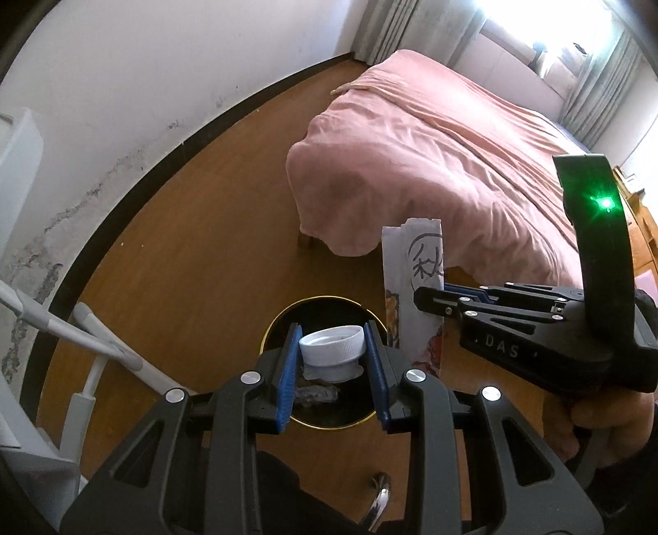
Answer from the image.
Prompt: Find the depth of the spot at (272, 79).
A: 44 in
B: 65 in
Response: A: 44 in

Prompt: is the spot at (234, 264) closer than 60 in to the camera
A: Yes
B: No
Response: A: Yes

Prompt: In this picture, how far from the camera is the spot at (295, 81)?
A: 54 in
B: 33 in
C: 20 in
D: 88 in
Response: A: 54 in

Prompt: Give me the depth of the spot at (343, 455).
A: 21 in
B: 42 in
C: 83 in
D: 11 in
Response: A: 21 in

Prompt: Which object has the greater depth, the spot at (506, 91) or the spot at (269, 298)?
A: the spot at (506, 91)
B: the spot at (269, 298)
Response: A: the spot at (506, 91)

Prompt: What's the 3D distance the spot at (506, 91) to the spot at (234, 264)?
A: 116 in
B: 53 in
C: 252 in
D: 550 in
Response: A: 116 in

